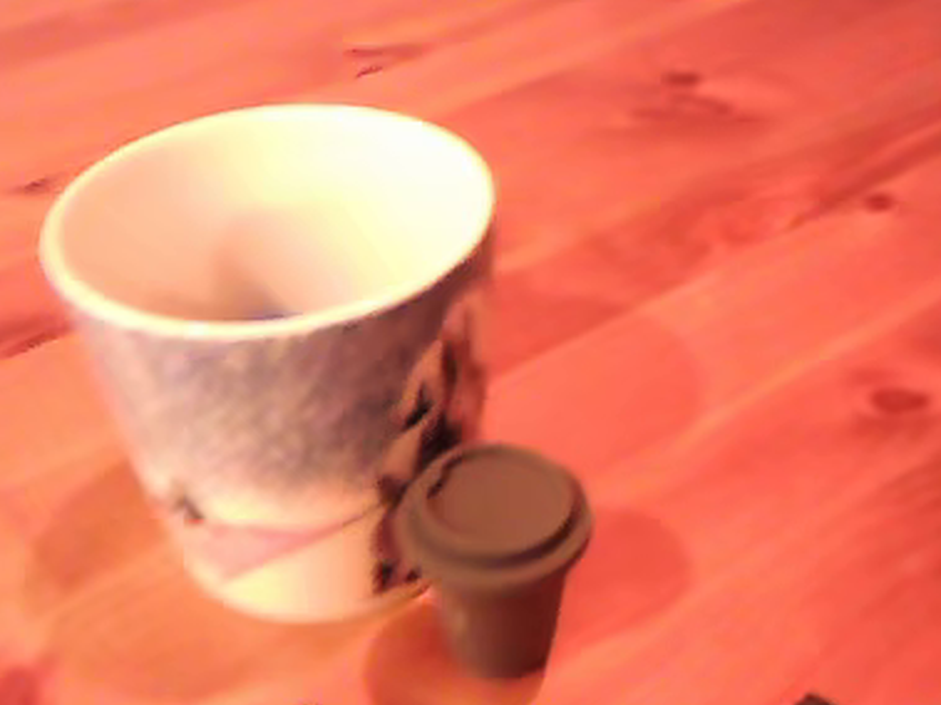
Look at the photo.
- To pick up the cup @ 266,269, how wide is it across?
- roughly 7.2 centimeters
